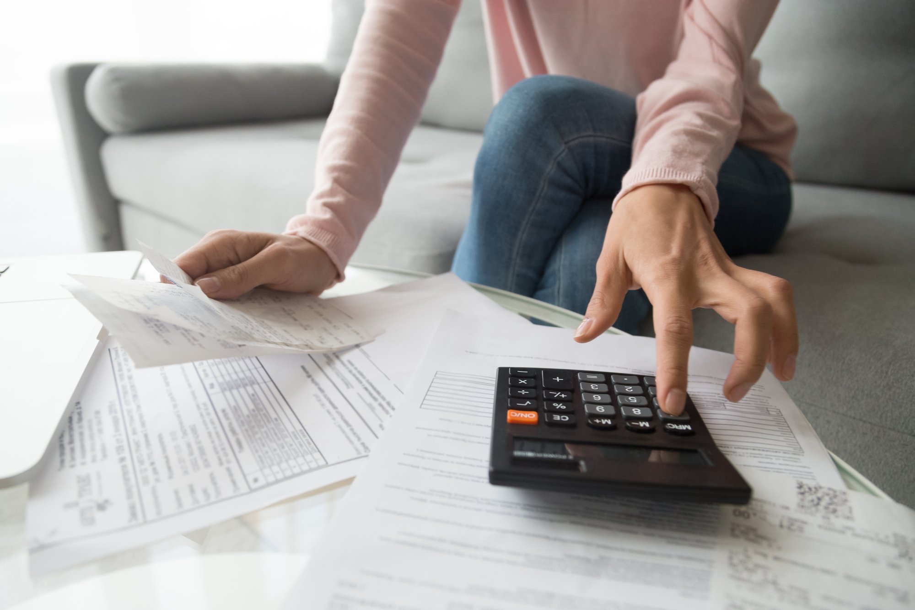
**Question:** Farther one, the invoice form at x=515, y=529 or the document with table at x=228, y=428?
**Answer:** the document with table

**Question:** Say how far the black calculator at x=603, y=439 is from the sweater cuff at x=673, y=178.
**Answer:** 211 mm

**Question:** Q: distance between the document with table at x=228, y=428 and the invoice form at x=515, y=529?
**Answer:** 161 mm

